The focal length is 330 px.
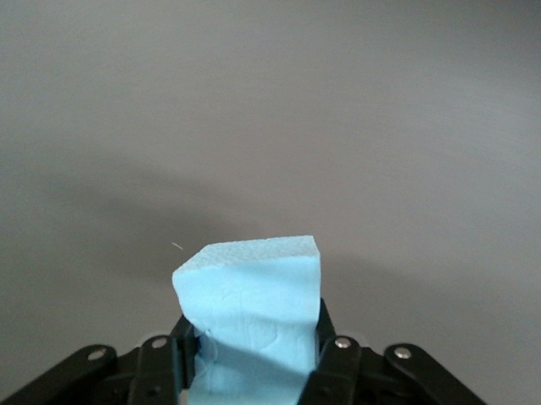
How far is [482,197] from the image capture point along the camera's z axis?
0.274m

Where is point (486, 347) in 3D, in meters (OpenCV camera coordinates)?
(0.196, 0.132, 0.297)

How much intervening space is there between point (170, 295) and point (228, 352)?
18.2cm

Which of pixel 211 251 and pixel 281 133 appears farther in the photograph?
pixel 281 133

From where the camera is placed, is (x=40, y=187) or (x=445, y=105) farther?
(x=40, y=187)

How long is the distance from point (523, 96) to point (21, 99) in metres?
0.416

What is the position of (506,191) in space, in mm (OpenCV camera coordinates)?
(197, -10, 273)

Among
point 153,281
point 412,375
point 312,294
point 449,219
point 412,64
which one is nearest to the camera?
point 412,375

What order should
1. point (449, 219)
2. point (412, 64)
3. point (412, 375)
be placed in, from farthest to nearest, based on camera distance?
point (449, 219)
point (412, 64)
point (412, 375)

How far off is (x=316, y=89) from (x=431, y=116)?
0.097 metres

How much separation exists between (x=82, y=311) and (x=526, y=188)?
1.349 ft

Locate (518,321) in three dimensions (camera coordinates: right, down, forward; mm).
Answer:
(222, 107, 292)

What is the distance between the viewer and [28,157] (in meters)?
0.285

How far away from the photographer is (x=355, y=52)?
0.850ft

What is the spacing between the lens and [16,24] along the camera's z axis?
26.6 centimetres

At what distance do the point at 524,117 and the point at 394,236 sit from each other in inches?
5.54

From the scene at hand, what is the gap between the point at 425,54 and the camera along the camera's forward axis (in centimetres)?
25.7

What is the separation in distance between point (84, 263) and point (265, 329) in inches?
9.28

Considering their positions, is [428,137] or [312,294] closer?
[312,294]

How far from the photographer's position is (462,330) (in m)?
0.296

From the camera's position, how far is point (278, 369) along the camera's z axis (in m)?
0.136

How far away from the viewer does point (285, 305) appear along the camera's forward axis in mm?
134

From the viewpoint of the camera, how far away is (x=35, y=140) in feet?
0.924
